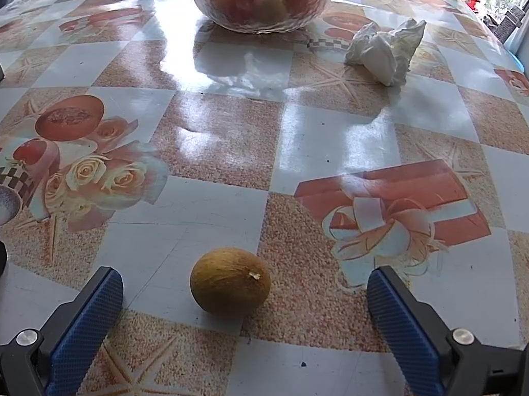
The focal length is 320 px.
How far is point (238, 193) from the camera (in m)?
0.139
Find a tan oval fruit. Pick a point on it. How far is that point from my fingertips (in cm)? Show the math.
Where the fingertips would meet: at (246, 272), depth ≈ 12.9 cm
Tan oval fruit: at (230, 282), depth ≈ 9.6 cm
Forward = object depth − fingertip depth = 9.6 − 12.9 = -3.3 cm
Right of the fingertips ≈ -0.5 cm
Down from the fingertips ≈ -0.6 cm
Total distance = √(forward² + right² + down²) = √((-3.3)² + (-0.5)² + (-0.6)²) = 3.4 cm
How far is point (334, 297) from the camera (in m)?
0.111
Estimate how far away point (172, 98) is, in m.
0.179
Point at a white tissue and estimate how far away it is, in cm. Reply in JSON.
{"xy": [383, 52], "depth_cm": 16.4}
